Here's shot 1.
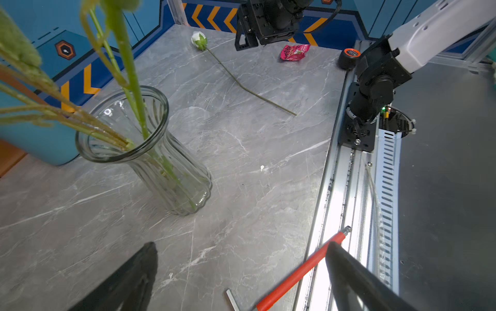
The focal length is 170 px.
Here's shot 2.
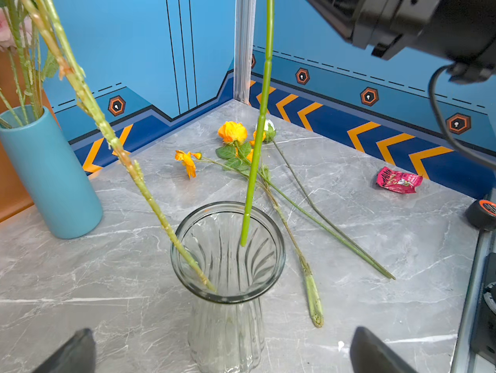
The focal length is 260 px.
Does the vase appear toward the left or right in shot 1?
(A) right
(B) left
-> (B)
